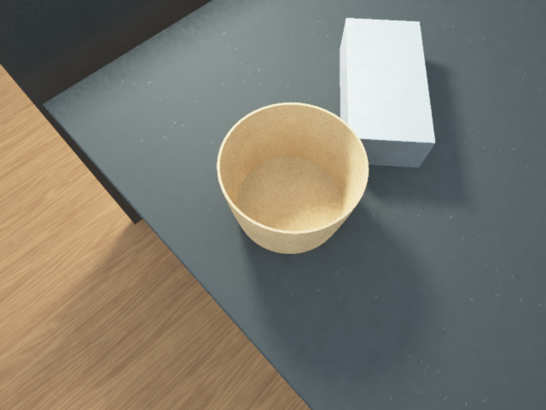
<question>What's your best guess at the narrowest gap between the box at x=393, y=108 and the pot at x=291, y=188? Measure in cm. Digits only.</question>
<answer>1.9</answer>
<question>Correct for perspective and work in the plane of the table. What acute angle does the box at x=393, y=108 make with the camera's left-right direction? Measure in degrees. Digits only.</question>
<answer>86</answer>
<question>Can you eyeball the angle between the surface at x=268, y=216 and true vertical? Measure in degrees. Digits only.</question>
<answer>90</answer>
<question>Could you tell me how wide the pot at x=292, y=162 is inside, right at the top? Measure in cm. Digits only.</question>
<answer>19.3</answer>
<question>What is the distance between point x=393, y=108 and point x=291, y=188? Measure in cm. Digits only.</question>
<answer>20.4</answer>
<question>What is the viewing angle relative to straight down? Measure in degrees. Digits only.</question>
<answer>25</answer>
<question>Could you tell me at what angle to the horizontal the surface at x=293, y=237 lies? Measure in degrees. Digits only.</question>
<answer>86</answer>
